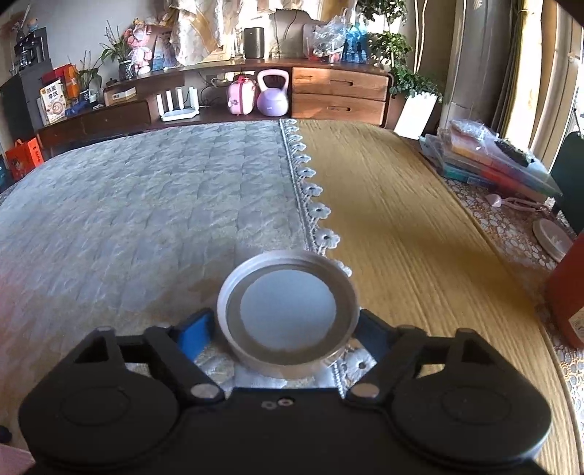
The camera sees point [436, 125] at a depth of 138 centimetres.
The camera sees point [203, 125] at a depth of 40 centimetres.
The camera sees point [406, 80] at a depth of 111 centimetres.
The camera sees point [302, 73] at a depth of 115 centimetres.
